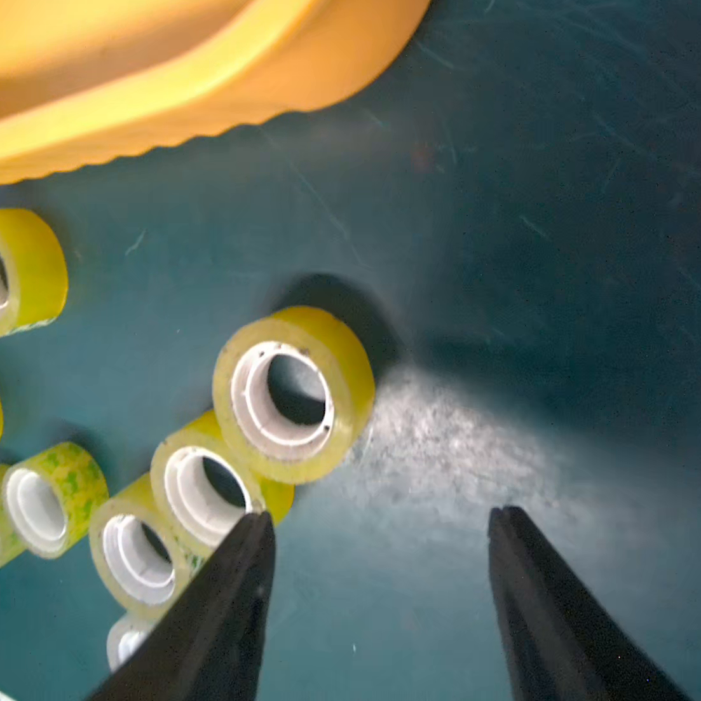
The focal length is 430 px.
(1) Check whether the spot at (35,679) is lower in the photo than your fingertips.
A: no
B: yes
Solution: B: yes
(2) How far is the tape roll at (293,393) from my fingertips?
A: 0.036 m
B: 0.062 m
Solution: B: 0.062 m
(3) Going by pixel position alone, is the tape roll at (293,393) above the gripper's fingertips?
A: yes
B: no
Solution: A: yes
